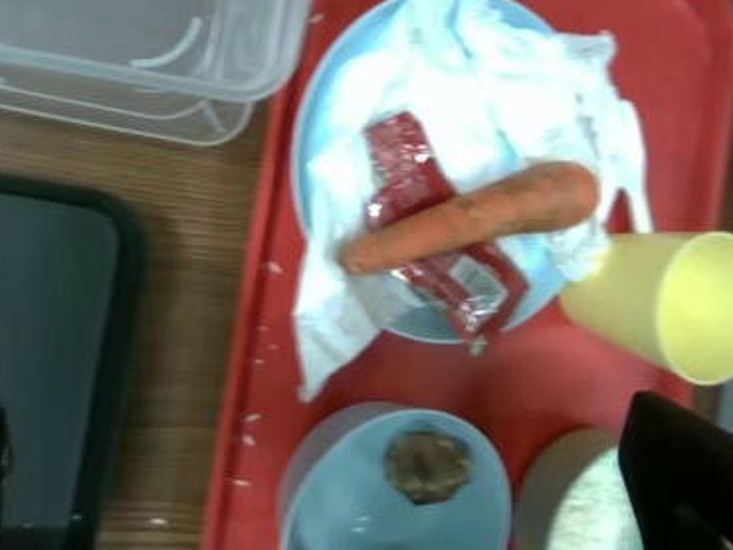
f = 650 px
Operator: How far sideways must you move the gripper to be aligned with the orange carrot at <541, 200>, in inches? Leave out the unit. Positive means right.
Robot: +4.5
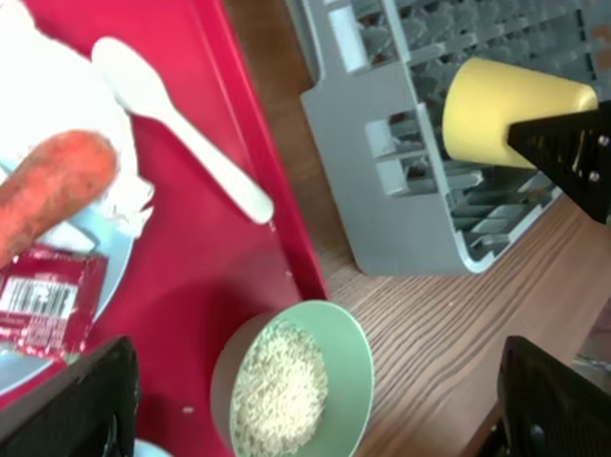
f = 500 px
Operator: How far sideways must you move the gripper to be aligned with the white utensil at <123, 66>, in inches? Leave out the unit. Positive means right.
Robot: -4.6
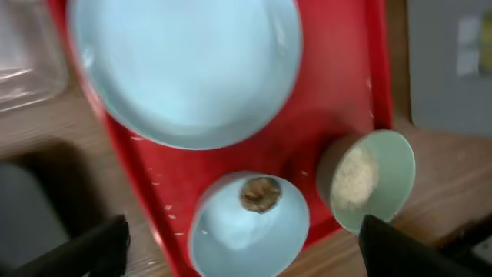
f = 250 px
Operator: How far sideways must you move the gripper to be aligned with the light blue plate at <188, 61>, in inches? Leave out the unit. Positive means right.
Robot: -2.0
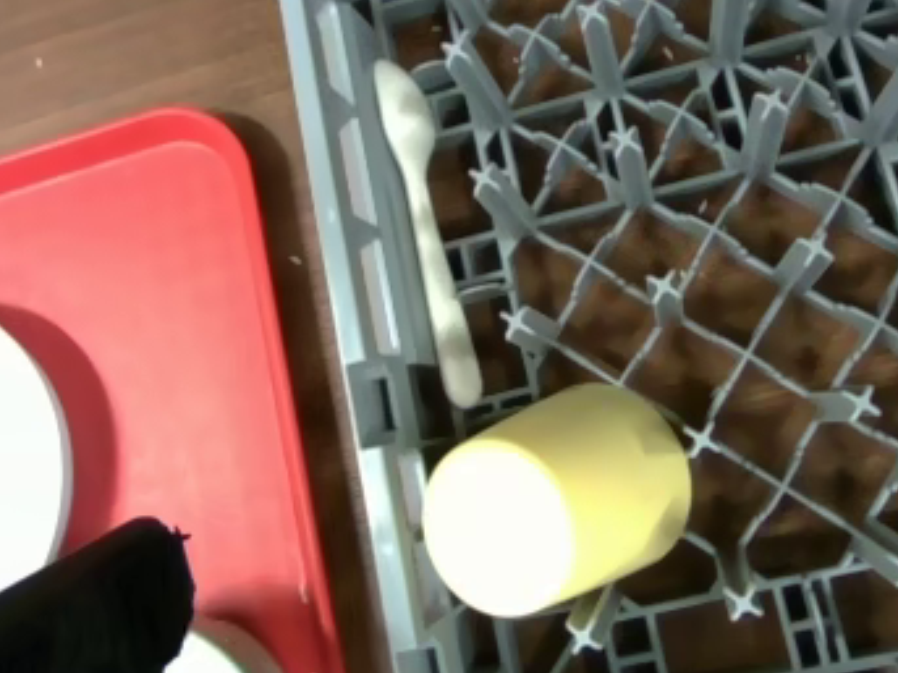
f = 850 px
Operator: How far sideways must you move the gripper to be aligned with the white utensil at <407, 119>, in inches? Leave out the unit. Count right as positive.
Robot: -2.6
